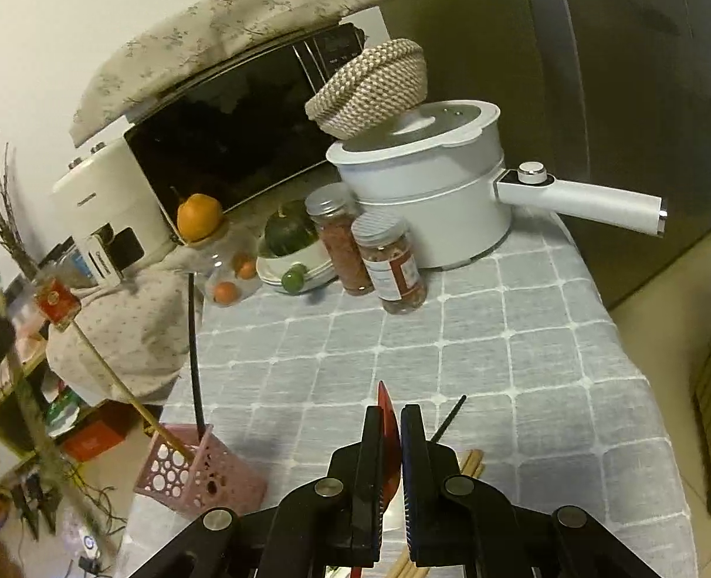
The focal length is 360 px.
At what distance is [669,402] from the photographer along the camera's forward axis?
0.449m

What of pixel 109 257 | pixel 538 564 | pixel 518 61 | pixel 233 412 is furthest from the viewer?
pixel 109 257

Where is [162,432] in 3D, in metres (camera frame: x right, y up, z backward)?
(-0.184, -0.127, -0.283)

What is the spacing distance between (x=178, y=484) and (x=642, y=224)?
529 mm

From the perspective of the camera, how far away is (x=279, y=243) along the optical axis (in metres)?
0.527

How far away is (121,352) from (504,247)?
0.780 m

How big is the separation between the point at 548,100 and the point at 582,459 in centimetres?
48.6

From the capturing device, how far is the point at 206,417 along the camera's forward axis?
1.366 ft

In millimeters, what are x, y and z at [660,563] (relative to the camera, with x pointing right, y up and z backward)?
(206, -186, -123)

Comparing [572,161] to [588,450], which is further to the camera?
[572,161]

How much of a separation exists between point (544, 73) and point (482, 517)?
1.848 feet

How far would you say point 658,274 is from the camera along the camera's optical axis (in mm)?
667

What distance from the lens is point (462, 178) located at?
0.380m

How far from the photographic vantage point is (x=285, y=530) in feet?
0.200

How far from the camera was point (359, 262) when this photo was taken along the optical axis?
466 millimetres

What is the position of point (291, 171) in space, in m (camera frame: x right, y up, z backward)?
(-0.120, 0.216, -0.633)

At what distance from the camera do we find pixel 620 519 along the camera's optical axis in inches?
6.60

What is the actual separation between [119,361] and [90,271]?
0.796 ft

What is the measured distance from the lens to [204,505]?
235mm

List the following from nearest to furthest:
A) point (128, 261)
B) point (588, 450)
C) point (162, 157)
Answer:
point (588, 450) → point (162, 157) → point (128, 261)

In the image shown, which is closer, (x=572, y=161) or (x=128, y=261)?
(x=572, y=161)

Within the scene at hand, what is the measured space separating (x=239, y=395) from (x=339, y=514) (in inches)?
15.40

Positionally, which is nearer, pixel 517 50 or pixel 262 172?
pixel 517 50
